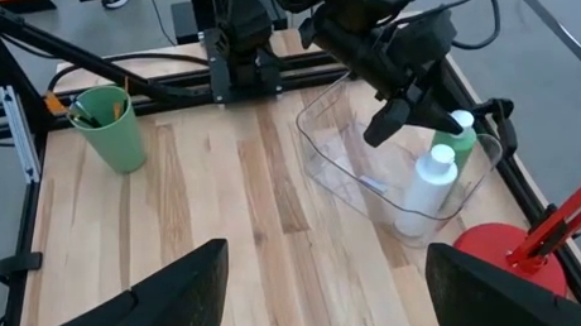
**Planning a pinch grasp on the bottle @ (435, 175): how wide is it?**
4 cm

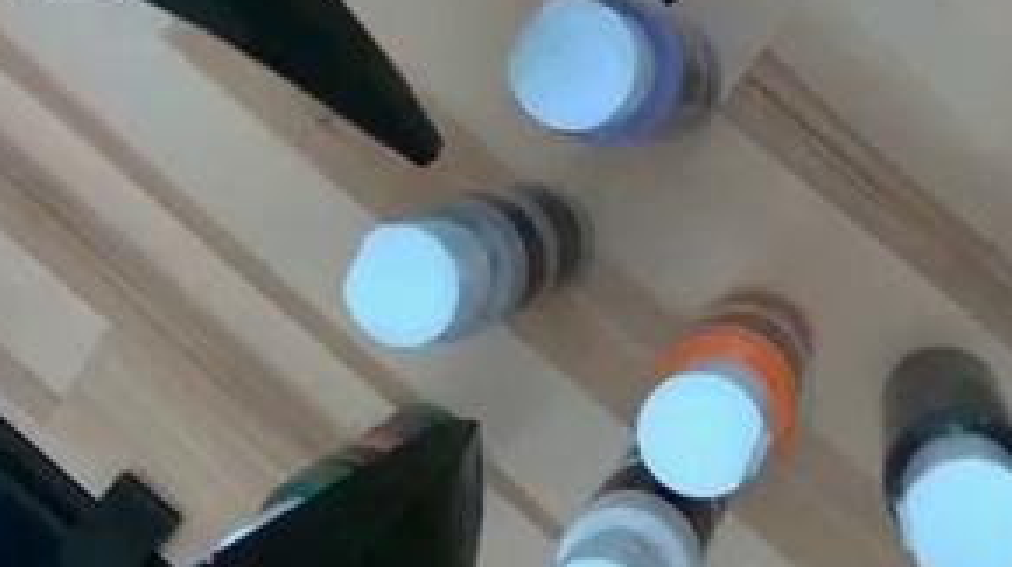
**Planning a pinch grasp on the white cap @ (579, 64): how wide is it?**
3 cm

